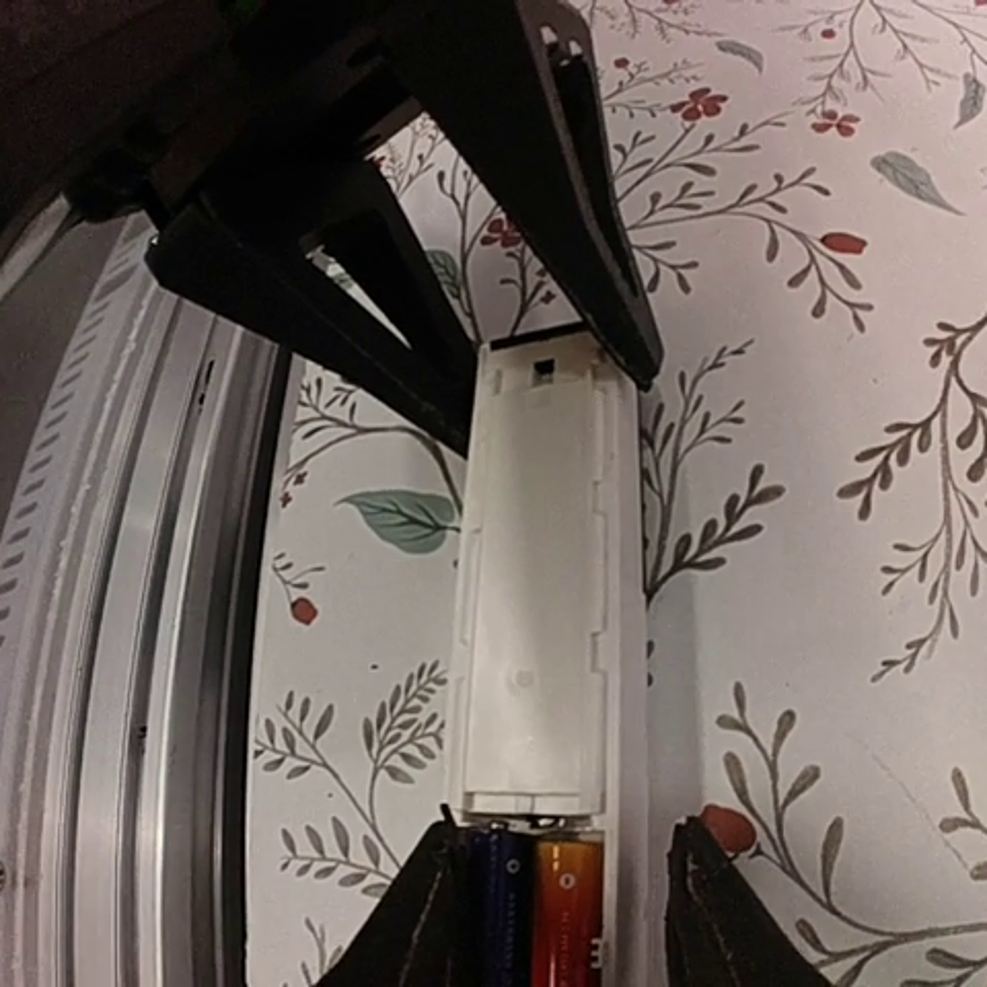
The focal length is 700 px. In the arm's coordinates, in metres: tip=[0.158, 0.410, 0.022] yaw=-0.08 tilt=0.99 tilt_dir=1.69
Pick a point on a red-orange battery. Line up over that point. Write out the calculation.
Red-orange battery: at (568, 874)
Where the gripper would land: (565, 847)
Offset right in the image: about 0.001 m
Offset up in the image: about -0.004 m
Image right, in the arm's axes = (cos(yaw), sin(yaw)) = (cos(-0.08), sin(-0.08)) = (0.997, -0.080)
Image up, in the arm's axes = (-sin(yaw), cos(yaw)) = (0.080, 0.997)
Move = offset right * image right + offset up * image up = 0.001 * (0.997, -0.080) + (-0.004) * (0.080, 0.997) = (0.001, -0.004) m
Target = tip + move = (0.158, 0.410) + (0.001, -0.004) = (0.159, 0.406) m
Length of the move = sqrt(0.001^2 + (-0.004)^2) = 0.004 m
Lined up to begin with (within 0.02 m)? 0.004 < 0.02, so yes
